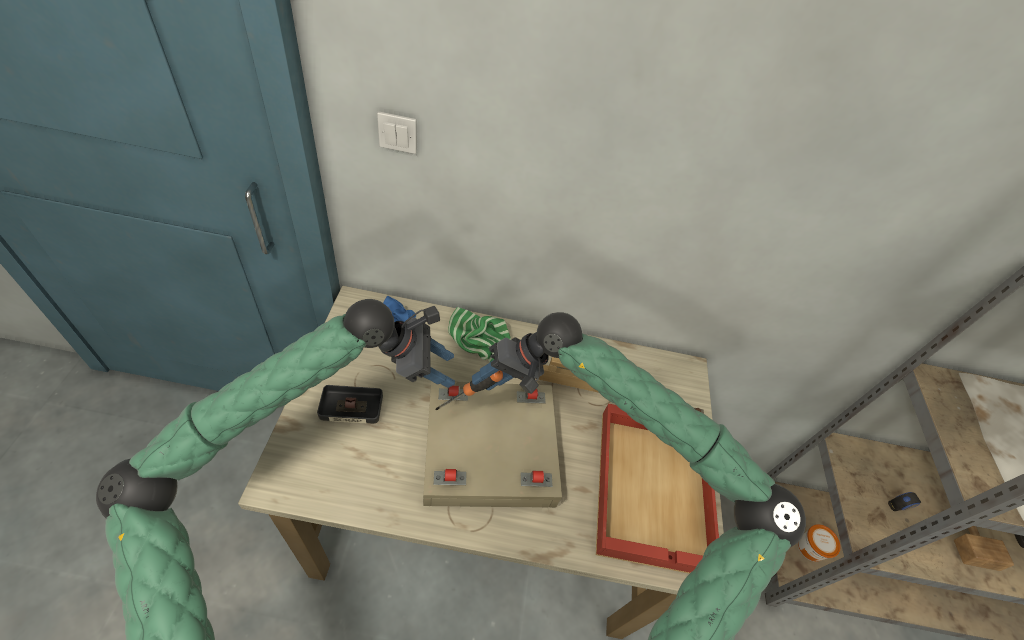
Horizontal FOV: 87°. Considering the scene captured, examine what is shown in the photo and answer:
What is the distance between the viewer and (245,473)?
2026 millimetres

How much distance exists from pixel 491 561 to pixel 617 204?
1361mm

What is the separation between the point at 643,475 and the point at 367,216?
976 mm

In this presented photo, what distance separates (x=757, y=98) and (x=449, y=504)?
1075 mm

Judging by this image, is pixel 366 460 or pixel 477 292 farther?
pixel 477 292

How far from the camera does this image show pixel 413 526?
1232 millimetres

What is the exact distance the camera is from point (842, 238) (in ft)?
4.111

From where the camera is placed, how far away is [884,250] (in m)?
1.261

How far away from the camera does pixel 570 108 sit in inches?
43.68

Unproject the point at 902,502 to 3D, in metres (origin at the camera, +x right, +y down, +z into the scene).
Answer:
(1.200, 0.561, 1.666)

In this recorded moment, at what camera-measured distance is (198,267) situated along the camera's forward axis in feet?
5.236

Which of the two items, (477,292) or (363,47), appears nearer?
(363,47)

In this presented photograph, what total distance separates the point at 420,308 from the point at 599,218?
616mm

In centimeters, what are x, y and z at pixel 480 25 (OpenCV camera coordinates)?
(-5.9, -54.9, 101.1)

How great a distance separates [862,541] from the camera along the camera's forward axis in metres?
1.621

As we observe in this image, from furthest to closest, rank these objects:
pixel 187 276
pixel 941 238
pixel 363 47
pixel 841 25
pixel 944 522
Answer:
pixel 187 276, pixel 944 522, pixel 941 238, pixel 363 47, pixel 841 25

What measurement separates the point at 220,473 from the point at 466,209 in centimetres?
144.7

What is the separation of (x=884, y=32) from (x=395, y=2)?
85.9 centimetres

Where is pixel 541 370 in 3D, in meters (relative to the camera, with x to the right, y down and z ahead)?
(0.060, 0.103, 1.102)

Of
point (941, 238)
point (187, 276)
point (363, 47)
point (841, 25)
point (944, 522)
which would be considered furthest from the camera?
point (187, 276)

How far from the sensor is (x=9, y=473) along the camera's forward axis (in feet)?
6.294

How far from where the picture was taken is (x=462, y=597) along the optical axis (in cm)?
186.1

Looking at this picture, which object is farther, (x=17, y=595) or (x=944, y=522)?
(x=17, y=595)
